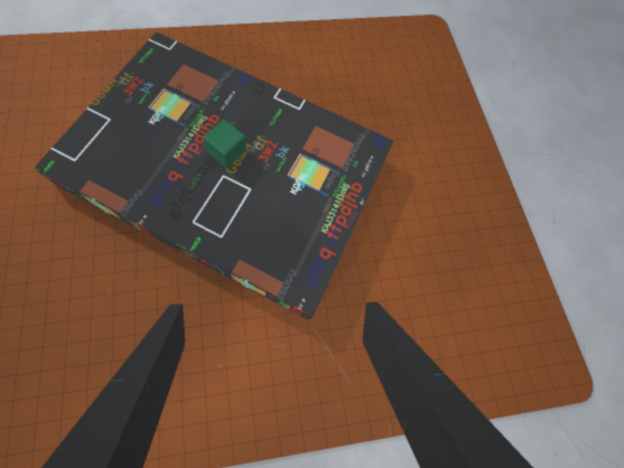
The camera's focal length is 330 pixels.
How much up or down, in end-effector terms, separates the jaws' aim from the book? Up: 0.3 inches
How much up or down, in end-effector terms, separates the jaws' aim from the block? Up: 1.9 inches
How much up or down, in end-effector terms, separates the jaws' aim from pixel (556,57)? Up: 5.1 inches
